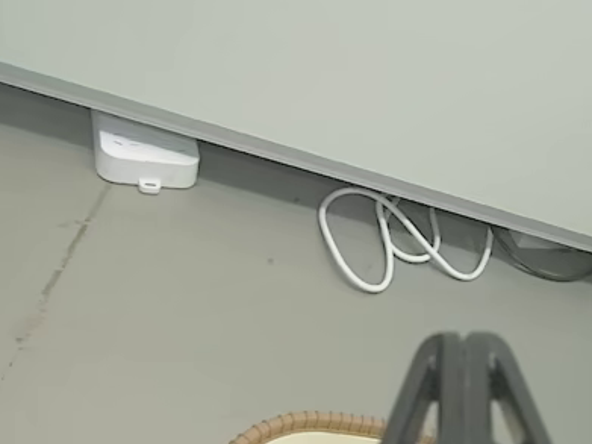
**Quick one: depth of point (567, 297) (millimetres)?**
818 millimetres.

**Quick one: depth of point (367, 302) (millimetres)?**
739 millimetres.

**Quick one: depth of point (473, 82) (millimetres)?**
686 millimetres.

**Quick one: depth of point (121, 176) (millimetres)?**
783 millimetres.

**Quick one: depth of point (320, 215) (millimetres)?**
816 millimetres.

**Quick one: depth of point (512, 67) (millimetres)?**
671 millimetres.

